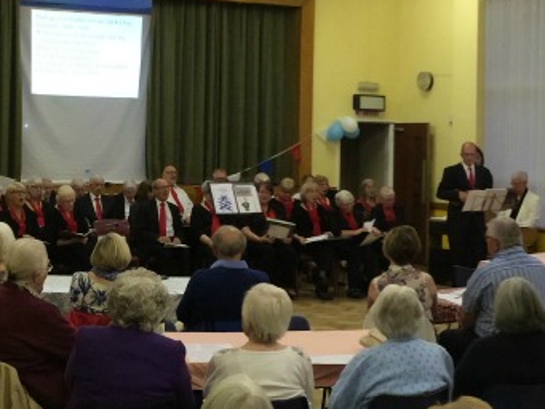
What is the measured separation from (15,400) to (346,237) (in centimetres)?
741

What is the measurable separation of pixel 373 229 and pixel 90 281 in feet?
22.4

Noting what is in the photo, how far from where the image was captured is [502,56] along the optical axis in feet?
43.0

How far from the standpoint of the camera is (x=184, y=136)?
13537 mm

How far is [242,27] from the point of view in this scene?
13.7 metres

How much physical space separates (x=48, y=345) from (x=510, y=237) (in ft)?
8.69

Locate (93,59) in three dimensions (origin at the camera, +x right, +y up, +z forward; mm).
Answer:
(-1964, 1588, 13138)

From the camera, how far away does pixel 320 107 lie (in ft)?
46.2

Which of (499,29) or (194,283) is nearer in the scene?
(194,283)

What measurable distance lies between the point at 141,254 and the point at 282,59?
3707 mm

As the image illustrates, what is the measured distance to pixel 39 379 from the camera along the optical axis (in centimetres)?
483

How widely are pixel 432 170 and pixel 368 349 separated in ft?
32.2

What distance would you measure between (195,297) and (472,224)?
6.69 m

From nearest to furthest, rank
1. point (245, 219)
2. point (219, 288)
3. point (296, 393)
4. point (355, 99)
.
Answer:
point (296, 393)
point (219, 288)
point (245, 219)
point (355, 99)

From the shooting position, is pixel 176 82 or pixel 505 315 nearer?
pixel 505 315

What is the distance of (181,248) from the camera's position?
1148 cm

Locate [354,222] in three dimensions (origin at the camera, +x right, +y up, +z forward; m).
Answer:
(0.85, -0.19, 12.24)

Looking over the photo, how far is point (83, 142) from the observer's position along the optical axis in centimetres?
1313

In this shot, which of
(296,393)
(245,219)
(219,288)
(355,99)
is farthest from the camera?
(355,99)

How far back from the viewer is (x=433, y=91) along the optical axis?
14.0m

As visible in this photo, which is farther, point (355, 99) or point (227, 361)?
point (355, 99)

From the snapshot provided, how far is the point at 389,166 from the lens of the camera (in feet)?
46.4

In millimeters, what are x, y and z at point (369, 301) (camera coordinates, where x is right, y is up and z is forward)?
(511, -507, 6140)
